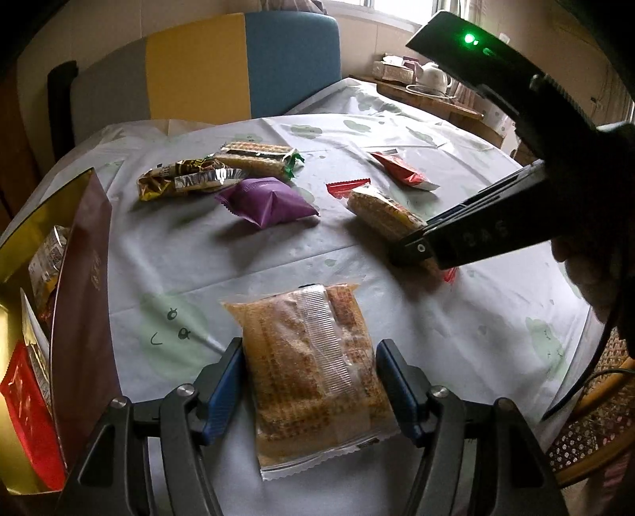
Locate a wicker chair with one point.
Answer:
(595, 428)

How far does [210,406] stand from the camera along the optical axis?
6.8 centimetres

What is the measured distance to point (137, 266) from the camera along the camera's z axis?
5.92 inches

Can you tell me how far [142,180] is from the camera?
178 millimetres

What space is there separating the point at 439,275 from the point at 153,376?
0.192 metres

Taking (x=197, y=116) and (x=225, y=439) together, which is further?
(x=197, y=116)

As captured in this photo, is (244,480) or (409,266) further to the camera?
(409,266)

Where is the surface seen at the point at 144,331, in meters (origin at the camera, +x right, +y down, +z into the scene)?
(-0.101, 0.032, 0.120)

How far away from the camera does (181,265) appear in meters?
0.154

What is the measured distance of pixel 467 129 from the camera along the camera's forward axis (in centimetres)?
98.9

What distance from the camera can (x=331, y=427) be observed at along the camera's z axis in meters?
0.086

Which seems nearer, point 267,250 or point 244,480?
point 244,480

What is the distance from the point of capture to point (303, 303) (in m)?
0.112

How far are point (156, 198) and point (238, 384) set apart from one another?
20.8 centimetres

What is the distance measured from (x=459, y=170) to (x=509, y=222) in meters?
0.317

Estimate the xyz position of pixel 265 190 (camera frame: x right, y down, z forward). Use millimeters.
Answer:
(-33, -63, 165)

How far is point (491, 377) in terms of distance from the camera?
0.113m

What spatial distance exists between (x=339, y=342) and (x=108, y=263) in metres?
0.189
